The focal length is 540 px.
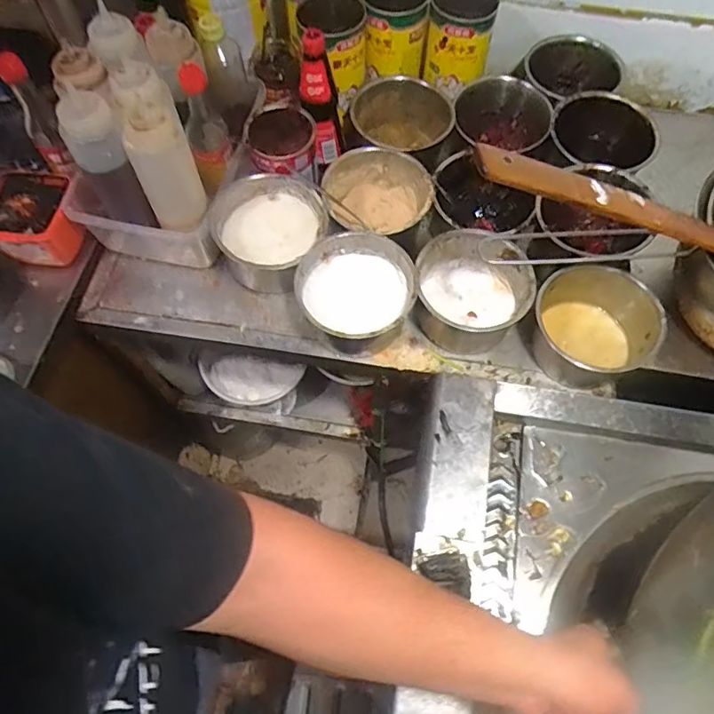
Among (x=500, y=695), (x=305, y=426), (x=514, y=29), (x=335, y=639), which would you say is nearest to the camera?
(x=335, y=639)

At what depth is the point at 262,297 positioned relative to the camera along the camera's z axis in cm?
80.8

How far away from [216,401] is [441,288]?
0.580 m

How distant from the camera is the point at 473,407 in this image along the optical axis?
71.2 cm

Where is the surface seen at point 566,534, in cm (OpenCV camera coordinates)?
(26.2, 22.2, 68.0)

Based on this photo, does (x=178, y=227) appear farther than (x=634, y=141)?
No

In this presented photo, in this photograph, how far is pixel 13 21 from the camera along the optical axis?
2.231ft

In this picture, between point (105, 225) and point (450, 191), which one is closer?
point (105, 225)

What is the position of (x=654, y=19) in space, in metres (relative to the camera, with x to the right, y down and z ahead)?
(0.474, -0.539, 0.868)

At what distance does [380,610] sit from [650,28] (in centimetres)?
98.1

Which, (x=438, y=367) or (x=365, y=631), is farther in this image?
(x=438, y=367)

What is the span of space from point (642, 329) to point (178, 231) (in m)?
0.633

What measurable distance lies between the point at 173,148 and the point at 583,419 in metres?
0.614

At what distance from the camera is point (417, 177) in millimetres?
835

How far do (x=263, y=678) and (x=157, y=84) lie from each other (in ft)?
4.155

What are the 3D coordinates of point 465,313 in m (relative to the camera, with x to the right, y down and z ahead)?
(0.155, -0.063, 0.777)

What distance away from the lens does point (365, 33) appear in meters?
0.786

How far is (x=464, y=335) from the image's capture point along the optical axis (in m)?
0.729

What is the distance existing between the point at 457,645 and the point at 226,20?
3.198ft

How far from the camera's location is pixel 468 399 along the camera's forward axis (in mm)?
718

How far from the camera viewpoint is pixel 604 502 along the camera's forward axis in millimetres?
693

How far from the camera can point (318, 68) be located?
29.55 inches

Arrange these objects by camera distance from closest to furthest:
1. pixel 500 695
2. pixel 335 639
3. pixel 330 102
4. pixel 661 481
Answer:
1. pixel 335 639
2. pixel 500 695
3. pixel 661 481
4. pixel 330 102
